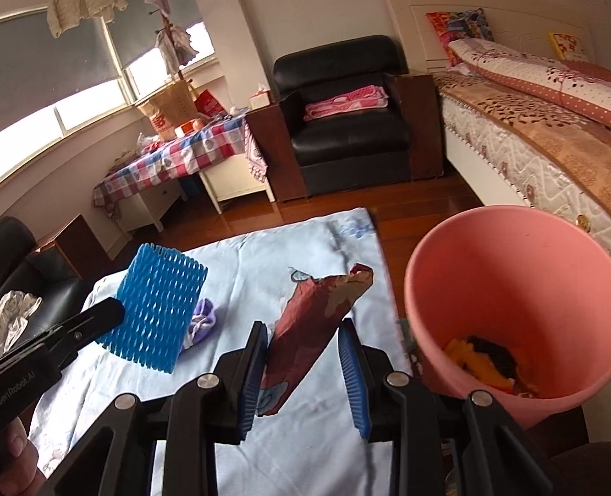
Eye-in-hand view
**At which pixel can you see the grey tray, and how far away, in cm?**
no grey tray in this image

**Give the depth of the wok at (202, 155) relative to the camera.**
not in view

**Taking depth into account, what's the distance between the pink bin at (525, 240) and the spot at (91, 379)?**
around 56.9cm

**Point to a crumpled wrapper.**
(306, 327)

